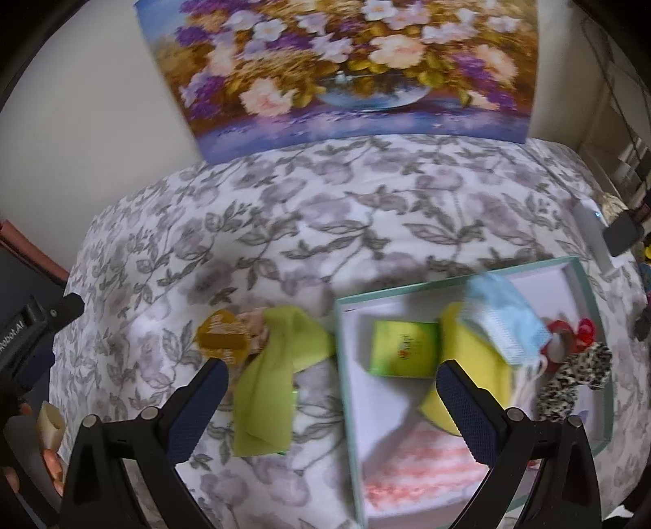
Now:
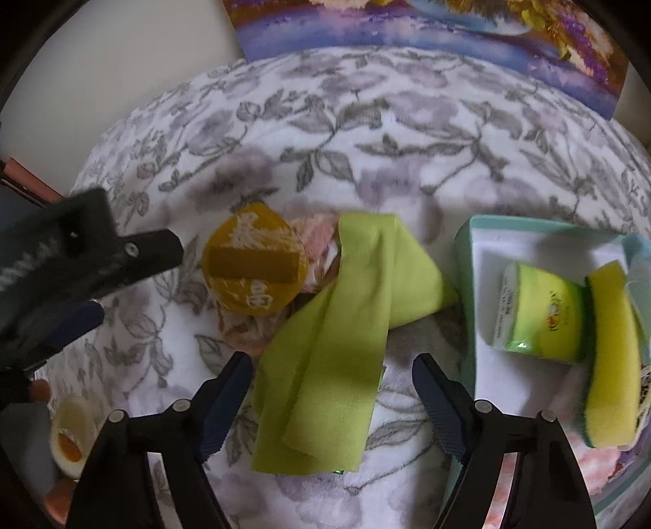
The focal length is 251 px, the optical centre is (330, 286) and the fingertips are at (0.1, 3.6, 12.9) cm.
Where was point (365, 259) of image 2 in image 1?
[279, 333]
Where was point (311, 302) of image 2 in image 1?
[256, 358]
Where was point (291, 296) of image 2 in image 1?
[245, 356]
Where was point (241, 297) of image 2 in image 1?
[219, 358]
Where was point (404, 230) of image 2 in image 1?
[302, 313]
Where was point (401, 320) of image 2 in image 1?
[306, 364]
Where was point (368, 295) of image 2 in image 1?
[280, 355]
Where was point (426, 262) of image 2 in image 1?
[317, 330]
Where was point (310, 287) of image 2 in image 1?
[256, 350]
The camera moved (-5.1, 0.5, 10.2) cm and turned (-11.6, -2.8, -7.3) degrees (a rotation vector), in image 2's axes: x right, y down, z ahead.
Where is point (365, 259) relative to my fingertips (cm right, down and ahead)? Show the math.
Same point in image 1: (279, 333)
Lens distortion: small
Corrected for the turn = (279, 333) rotated by (11.6, 2.8, 7.3) degrees = (290, 276)
Shift in x = 290 − 365 = -75 px
Pixels from centre = 290 − 330 = -40 px
Depth = (focal length × move right − pixels from centre × move ahead) ÷ shift = (251 × (-5.1) − (-40) × 10.2) ÷ (-75) = (-1280.1 − (-408)) ÷ (-75) = -872.1 ÷ (-75) = 11.6 cm
Right of the camera = (x − centre x) × depth ÷ focal length = (365 − 330) × 11.6 ÷ 251 = 1.6 cm
Down from the camera = (y − centre y) × depth ÷ focal length = (259 − 286) × 11.6 ÷ 251 = -1.2 cm
From the fingertips = (right, down, depth) − fingertips = (1.6, -1.2, 11.6) − (0.1, 3.6, 12.9) = (1.5, -4.8, -1.3) cm
Between the fingers? no
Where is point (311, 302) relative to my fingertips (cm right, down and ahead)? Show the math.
Same point in image 1: (256, 358)
Lens distortion: too large to triangulate
Depth by eye ≈ 12.0 cm
Right of the camera = (x − centre x) × depth ÷ focal length = (311 − 330) × 12.0 ÷ 251 = -0.9 cm
Down from the camera = (y − centre y) × depth ÷ focal length = (302 − 286) × 12.0 ÷ 251 = 0.8 cm
From the fingertips = (right, down, depth) − fingertips = (-0.9, 0.8, 12.0) − (0.1, 3.6, 12.9) = (-1.0, -2.8, -0.9) cm
Between the fingers? no
